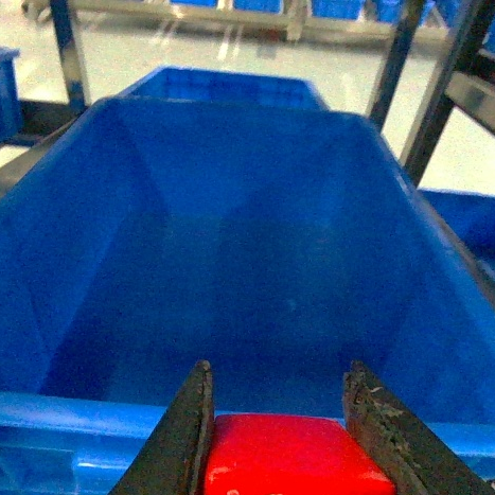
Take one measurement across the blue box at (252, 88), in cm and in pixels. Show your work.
True size ~ 34.4 cm
Edge pixels: (138, 81), (317, 93)
Apparent size = sqrt((317 - 138)**2 + (93 - 81)**2) = 179 px
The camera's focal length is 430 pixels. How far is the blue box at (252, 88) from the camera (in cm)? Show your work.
Depth = focal length * true size / apparent size = 430 * 34.4 / 179 = 82.6 cm
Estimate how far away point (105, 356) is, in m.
0.410
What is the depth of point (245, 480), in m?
0.070
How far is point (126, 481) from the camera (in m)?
0.064
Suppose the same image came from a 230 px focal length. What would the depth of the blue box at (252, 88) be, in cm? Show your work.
Depth = focal length * true size / apparent size = 230 * 34.4 / 179 = 44.2 cm
